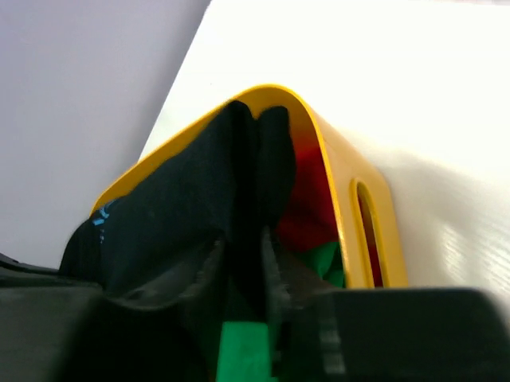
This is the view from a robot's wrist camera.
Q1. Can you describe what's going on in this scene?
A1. A yellow container with a handle slot sits on a white surface, with black, red and green items inside it. The black item looks like fabric and covers much of the opening. Dark, blurry gripper parts fill the bottom of the view.

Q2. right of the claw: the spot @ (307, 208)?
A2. Yes

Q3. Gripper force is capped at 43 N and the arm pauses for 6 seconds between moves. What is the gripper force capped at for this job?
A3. The gripper force is capped at 43 N.

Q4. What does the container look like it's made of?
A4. Probably plastic.

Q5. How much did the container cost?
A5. The photo can't show what the container cost.

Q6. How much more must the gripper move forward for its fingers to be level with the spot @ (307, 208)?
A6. 0.049 m

